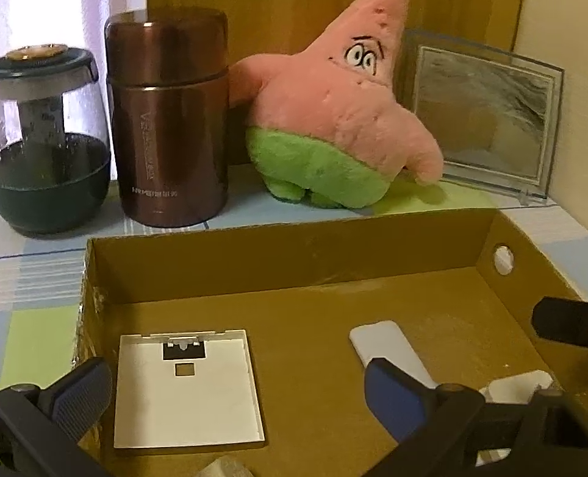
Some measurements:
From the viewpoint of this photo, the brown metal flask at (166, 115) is 366mm away.
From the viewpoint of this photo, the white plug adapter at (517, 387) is 261mm away.
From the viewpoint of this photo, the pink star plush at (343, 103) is 397mm away.
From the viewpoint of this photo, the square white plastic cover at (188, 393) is 268mm away.
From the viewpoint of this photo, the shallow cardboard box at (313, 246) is 344mm away.
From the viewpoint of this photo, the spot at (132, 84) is 347mm away.
